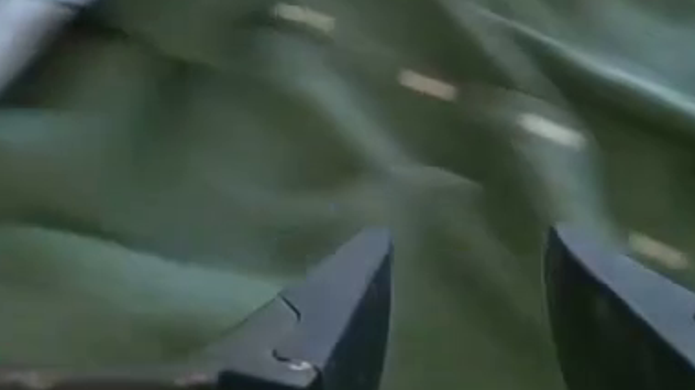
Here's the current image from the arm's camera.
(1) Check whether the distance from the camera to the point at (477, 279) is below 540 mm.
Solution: yes
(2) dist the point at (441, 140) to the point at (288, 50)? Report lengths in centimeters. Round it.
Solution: 12 cm
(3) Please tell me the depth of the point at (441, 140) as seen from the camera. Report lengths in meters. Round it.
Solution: 0.37 m
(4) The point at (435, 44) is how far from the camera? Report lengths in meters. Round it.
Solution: 0.39 m
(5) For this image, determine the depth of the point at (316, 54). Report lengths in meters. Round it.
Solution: 0.40 m
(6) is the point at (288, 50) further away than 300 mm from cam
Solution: yes
